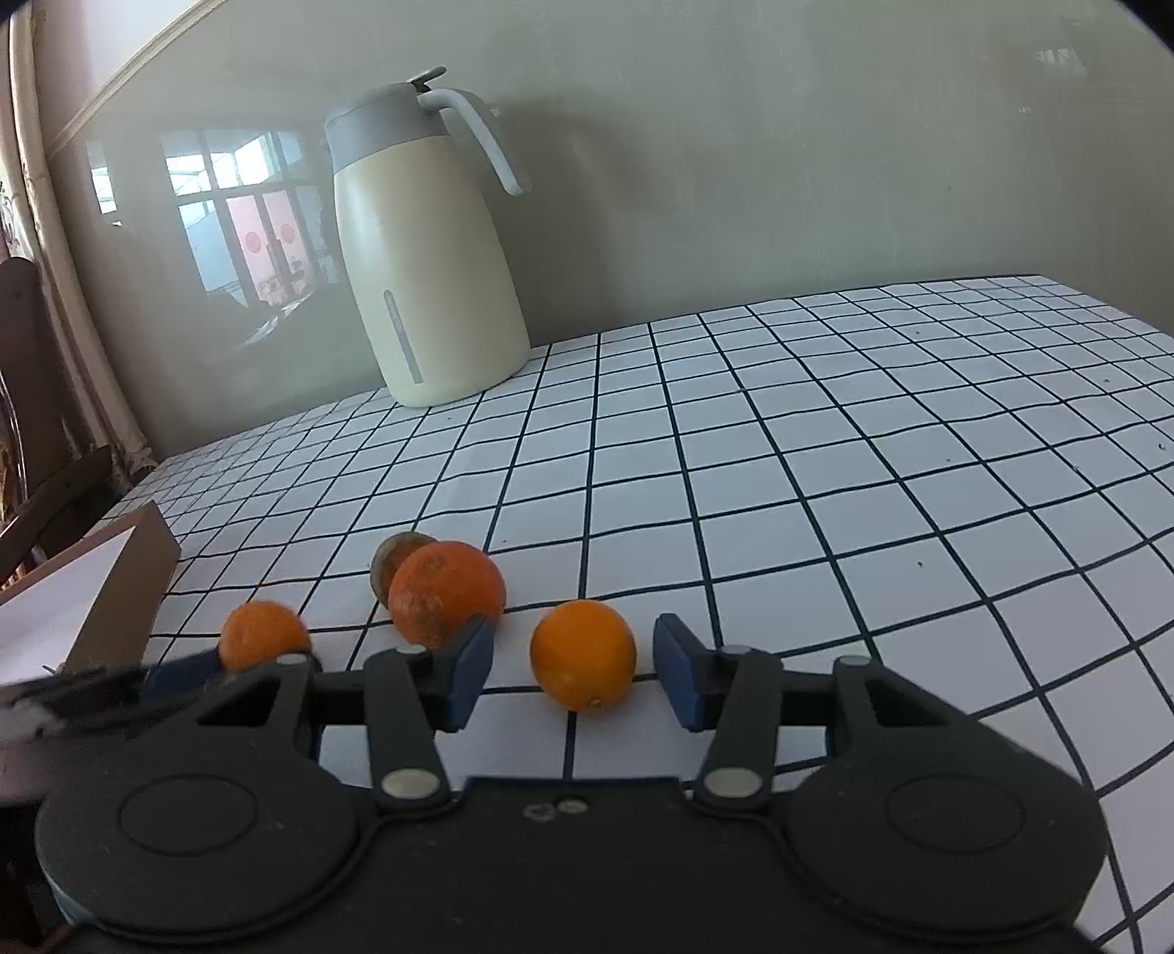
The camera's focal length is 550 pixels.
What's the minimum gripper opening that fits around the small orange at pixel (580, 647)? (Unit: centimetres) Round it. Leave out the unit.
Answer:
3
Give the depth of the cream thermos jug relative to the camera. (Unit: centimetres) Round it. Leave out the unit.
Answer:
37
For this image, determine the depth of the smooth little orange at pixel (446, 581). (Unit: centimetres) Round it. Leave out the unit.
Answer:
18
